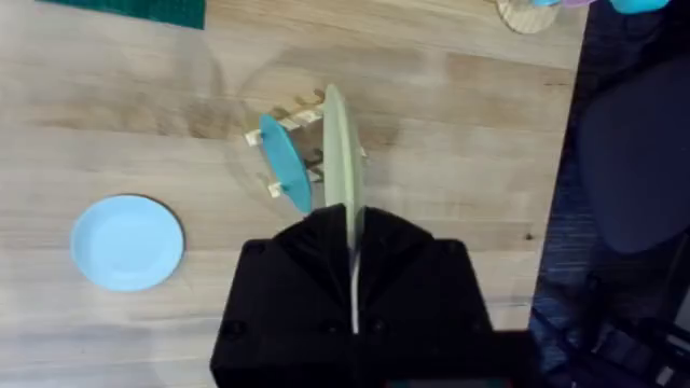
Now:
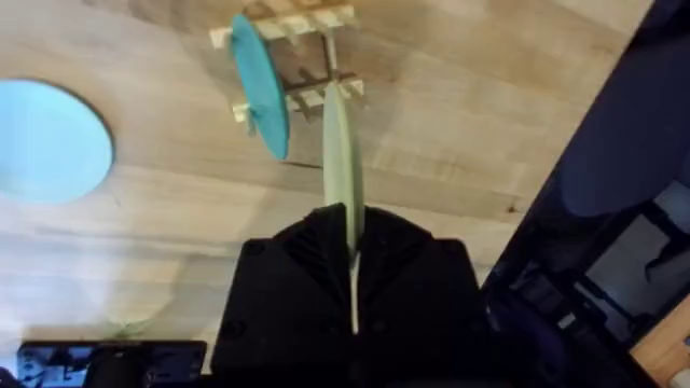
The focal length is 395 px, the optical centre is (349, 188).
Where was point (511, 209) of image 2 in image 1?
[528, 236]
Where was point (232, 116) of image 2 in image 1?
[269, 194]
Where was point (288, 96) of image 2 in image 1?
[309, 170]
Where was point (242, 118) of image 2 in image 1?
[276, 194]
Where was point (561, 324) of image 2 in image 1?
[659, 381]
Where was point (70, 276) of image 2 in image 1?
[155, 359]
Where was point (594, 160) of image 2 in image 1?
[618, 193]
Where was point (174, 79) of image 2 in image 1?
[223, 175]
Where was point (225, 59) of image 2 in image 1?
[259, 153]
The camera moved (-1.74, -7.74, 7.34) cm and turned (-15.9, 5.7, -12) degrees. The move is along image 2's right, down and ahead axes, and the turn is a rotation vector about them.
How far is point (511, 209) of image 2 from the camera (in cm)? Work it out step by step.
In image 1: (528, 236)
Lens distortion: small
Without the rotation = (528, 236) rotated by (15.9, -5.7, 12) degrees = (480, 157)
Parallax in y = 157 - 209 = -52 px
Pixels from centre = 157 - 188 = -31 px
Depth = (focal length * move down - pixels from centre * move ahead) / parallax = (395 * (-7.74) - (-31) * 7.34) / (-52) = (-3057.3 - (-227.54)) / (-52) = -2829.76 / (-52) = 54.4 cm
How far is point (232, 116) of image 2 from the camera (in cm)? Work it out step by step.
In image 1: (269, 194)
Lens distortion: small
Without the rotation = (269, 194) rotated by (15.9, -5.7, 12) degrees = (235, 59)
Parallax in y = 59 - 116 = -57 px
Pixels from centre = 59 - 188 = -129 px
Depth = (focal length * move down - pixels from centre * move ahead) / parallax = (395 * (-7.74) - (-129) * 7.34) / (-57) = (-3057.3 - (-946.86)) / (-57) = -2110.44 / (-57) = 37.0 cm
